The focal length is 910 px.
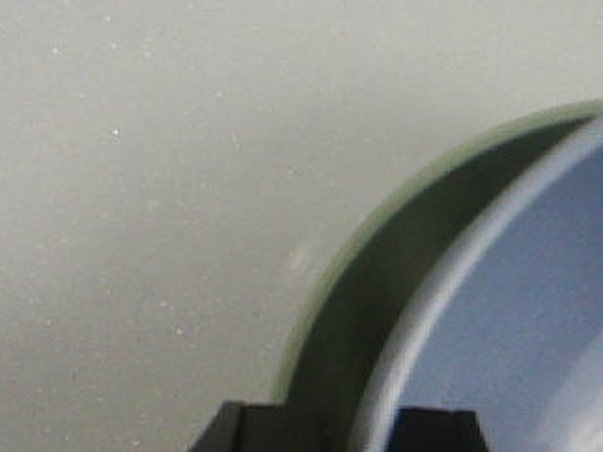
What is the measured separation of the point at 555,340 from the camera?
15.4 cm

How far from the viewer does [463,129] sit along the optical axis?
21.5cm

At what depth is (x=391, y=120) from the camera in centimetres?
21.4

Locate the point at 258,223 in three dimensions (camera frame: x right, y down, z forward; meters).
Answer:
(-0.010, -0.001, 0.212)

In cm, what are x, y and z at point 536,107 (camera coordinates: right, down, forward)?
(5.6, -2.8, 21.6)

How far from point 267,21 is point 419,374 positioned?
10.8cm

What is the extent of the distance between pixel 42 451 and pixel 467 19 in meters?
0.139

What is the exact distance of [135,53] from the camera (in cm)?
21.2

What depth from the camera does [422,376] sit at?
13.7 centimetres

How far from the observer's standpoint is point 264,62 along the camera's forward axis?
0.699ft

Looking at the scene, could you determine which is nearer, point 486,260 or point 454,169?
point 486,260

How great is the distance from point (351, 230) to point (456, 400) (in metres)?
0.072

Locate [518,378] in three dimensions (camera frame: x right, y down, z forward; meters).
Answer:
(0.037, 0.026, 0.153)

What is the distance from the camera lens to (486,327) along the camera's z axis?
14.3cm

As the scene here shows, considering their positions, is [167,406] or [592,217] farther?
[167,406]

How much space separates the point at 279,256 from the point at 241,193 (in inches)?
0.67

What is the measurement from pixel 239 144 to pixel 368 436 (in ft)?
0.388

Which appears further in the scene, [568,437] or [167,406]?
[167,406]

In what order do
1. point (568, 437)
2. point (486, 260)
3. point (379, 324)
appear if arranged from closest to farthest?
point (486, 260) → point (568, 437) → point (379, 324)

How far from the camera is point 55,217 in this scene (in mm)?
210

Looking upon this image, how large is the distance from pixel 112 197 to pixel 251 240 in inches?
1.28

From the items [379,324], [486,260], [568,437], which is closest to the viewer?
[486,260]

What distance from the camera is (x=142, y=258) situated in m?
0.211
